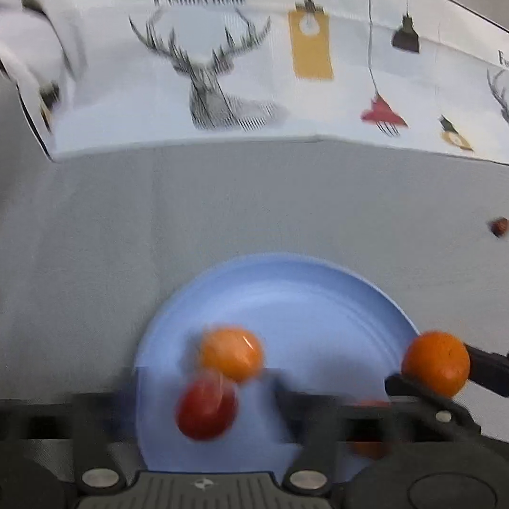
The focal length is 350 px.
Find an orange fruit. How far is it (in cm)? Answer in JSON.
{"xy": [437, 357], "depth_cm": 14.4}
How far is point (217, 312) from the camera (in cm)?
24.1
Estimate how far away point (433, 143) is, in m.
0.415
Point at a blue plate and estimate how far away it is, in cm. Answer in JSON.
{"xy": [326, 327], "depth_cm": 24.1}
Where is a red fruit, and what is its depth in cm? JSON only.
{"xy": [207, 407], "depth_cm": 18.1}
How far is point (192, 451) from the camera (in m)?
0.194
